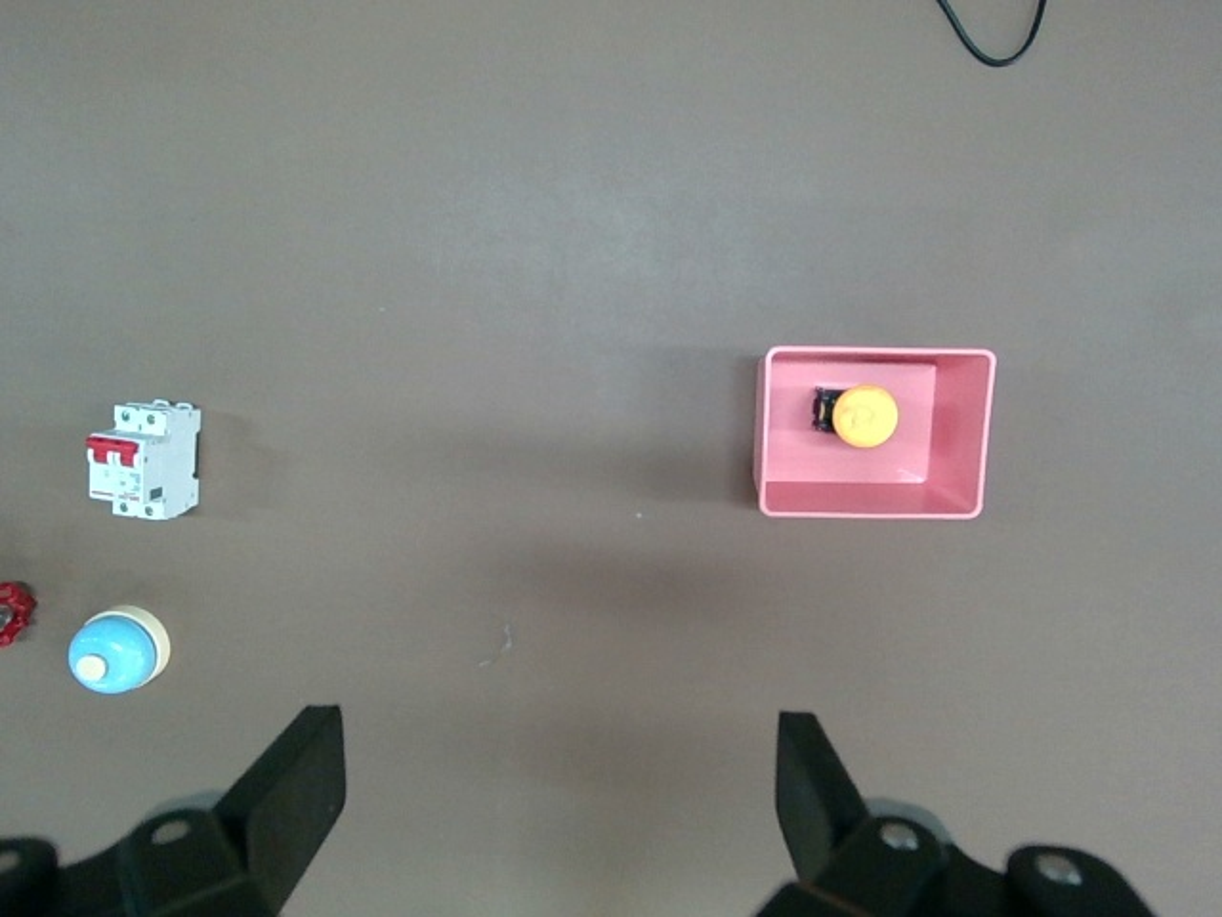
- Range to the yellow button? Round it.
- roughly 45 cm
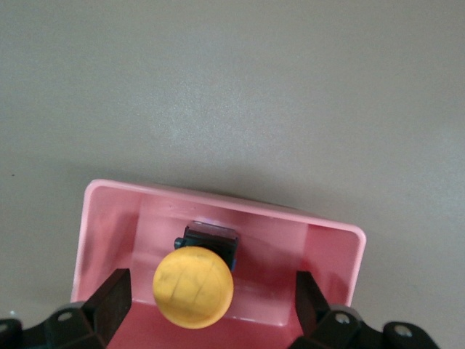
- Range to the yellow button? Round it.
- roughly 13 cm
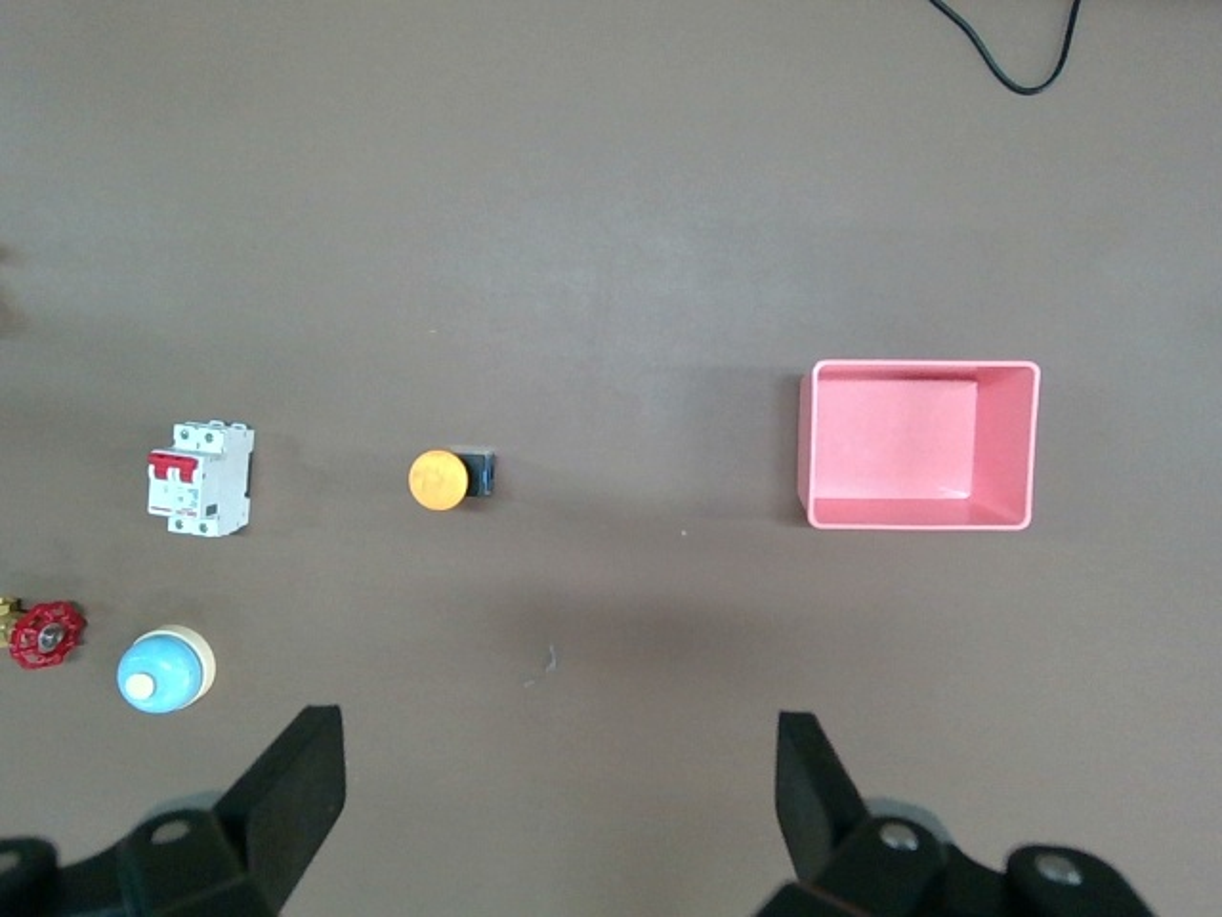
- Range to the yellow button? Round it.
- roughly 47 cm
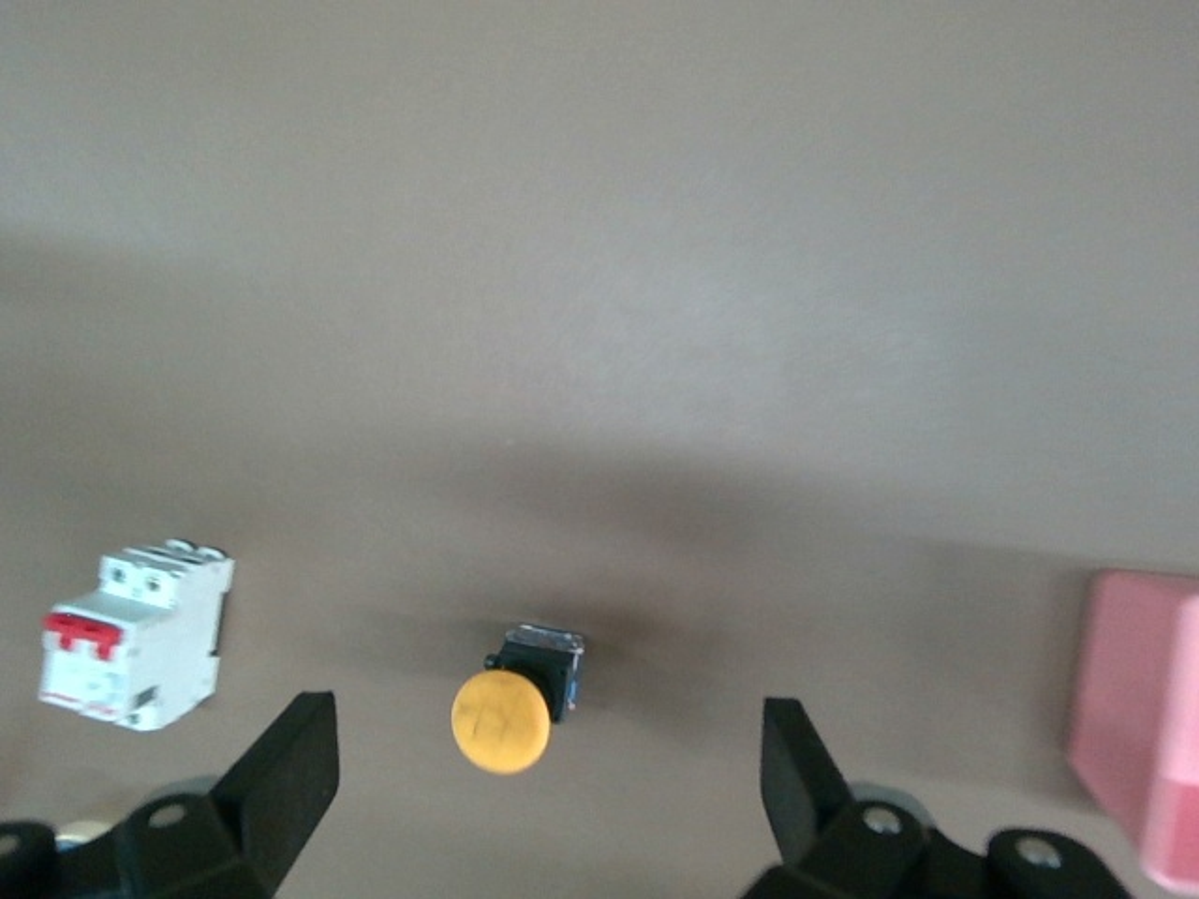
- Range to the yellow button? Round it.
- roughly 27 cm
